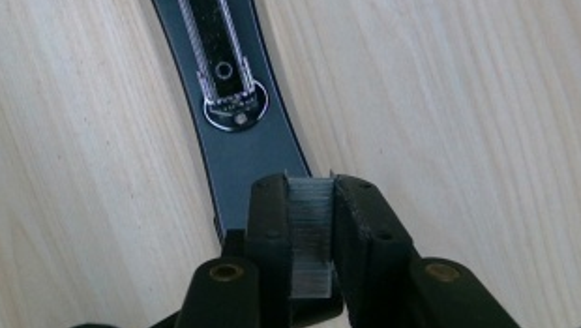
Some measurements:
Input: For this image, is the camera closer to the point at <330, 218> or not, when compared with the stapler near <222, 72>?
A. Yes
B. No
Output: A. Yes
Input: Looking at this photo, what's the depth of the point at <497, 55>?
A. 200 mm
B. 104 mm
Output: A. 200 mm
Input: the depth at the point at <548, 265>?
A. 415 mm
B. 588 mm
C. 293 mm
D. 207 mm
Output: D. 207 mm
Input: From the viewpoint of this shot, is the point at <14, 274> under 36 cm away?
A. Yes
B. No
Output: A. Yes
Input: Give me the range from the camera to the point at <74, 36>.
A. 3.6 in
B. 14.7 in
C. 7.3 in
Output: C. 7.3 in
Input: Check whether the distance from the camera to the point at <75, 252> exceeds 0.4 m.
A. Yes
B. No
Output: B. No
